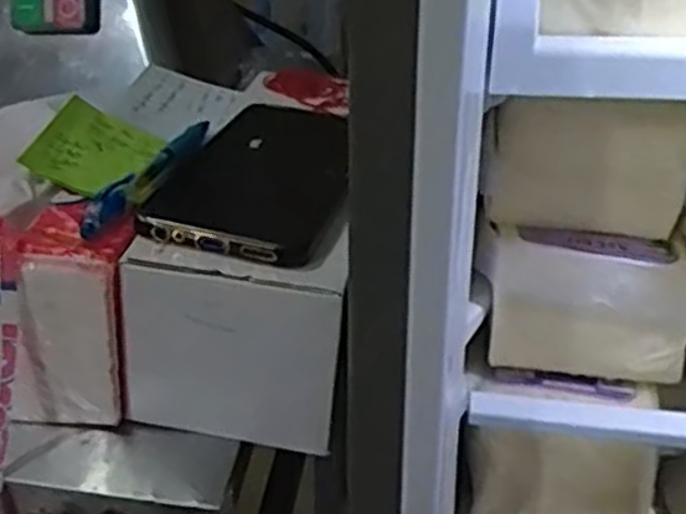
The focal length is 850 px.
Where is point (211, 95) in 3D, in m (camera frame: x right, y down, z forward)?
(-0.083, -0.101, 0.525)

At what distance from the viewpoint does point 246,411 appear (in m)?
0.36

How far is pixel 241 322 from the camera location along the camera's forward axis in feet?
1.12

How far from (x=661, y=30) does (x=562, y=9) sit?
42 millimetres

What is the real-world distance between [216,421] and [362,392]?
0.07 meters

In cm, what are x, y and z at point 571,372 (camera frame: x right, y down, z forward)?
(12.6, 6.5, 50.4)

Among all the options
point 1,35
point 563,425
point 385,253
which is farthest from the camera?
point 1,35

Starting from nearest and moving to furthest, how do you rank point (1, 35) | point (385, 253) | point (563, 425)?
point (385, 253), point (563, 425), point (1, 35)

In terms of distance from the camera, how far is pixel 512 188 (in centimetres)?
47.5

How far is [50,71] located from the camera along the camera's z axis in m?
0.57

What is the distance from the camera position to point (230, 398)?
36.0 cm

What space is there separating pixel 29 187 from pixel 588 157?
11.06 inches

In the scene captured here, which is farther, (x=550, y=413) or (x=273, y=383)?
(x=550, y=413)

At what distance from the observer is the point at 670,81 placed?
38.1 cm

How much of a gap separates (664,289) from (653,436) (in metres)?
0.08

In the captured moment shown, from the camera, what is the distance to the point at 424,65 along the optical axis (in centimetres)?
28.5

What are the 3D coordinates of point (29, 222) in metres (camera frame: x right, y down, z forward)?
(-0.140, -0.015, 0.365)

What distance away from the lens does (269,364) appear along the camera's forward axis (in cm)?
35.4

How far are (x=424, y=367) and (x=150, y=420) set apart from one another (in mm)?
125

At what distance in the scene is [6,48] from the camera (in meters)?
0.57

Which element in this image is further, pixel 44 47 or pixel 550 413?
pixel 44 47

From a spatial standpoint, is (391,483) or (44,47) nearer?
(391,483)

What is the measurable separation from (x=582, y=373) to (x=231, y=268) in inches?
9.79
